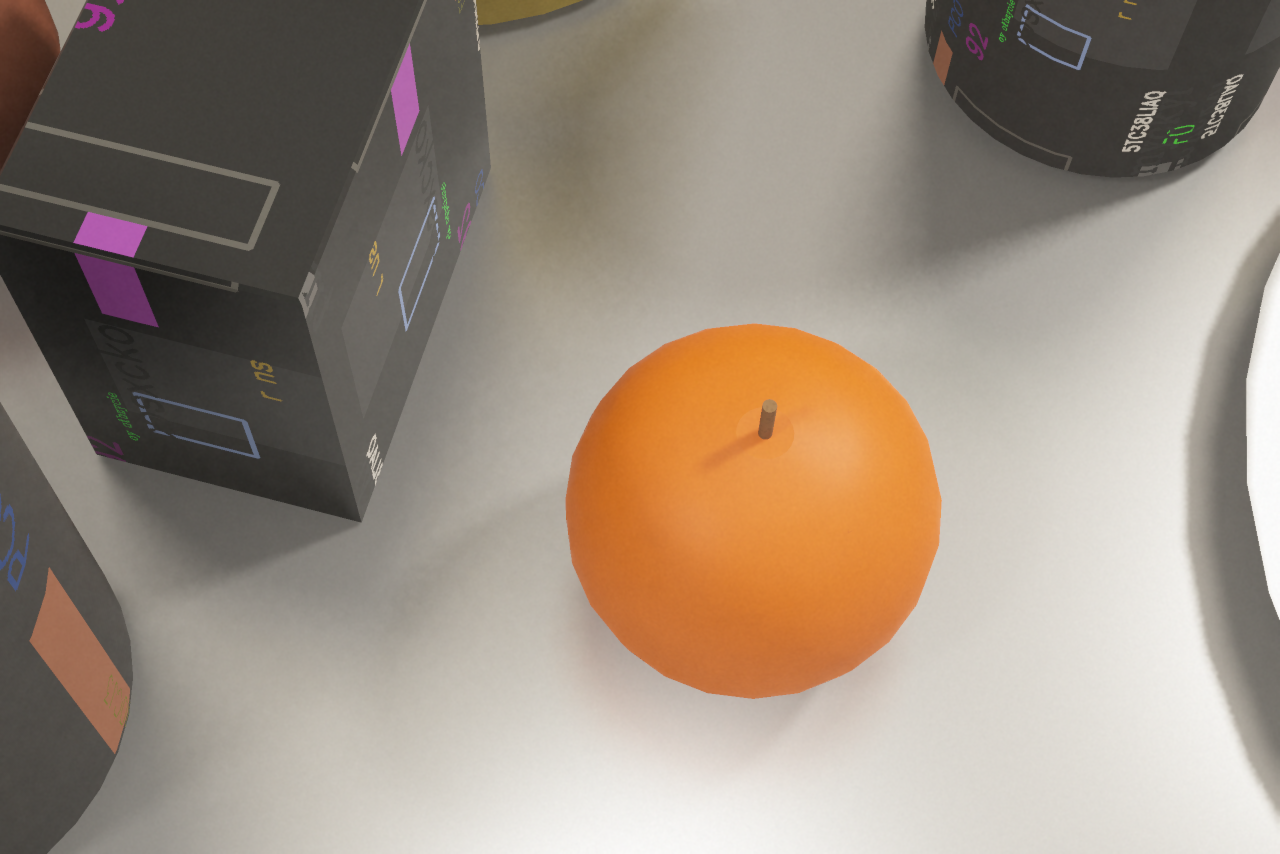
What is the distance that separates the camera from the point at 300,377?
1.109 feet

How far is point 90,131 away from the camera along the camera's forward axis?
32.7cm

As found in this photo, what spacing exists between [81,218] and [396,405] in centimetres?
9.3

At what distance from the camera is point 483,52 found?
0.446 meters

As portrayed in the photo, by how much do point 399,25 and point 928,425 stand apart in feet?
0.460

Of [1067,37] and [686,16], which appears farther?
[686,16]

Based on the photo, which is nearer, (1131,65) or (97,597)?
(97,597)

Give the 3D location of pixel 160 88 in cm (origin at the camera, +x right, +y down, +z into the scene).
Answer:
(-8.2, -5.8, 33.1)

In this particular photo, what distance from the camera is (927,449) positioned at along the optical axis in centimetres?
35.1

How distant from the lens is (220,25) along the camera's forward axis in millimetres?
338

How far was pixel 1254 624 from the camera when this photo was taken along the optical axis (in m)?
0.386

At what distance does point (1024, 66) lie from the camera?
405 mm

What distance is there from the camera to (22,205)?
1.051ft

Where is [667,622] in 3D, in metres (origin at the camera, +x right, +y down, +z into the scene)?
(0.005, 0.034, 0.336)

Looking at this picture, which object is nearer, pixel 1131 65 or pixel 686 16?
pixel 1131 65

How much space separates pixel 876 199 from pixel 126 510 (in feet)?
0.571

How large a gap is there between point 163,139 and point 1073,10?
7.03 inches

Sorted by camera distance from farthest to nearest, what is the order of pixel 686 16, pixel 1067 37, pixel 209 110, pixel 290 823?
pixel 686 16 > pixel 1067 37 > pixel 290 823 > pixel 209 110

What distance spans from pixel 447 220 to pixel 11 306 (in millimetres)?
97

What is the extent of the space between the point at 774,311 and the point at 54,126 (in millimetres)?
158

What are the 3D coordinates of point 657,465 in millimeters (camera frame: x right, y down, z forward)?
(3, 7, 333)

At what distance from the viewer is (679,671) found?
34.6 cm

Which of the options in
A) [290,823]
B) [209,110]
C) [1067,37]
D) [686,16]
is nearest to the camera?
[209,110]
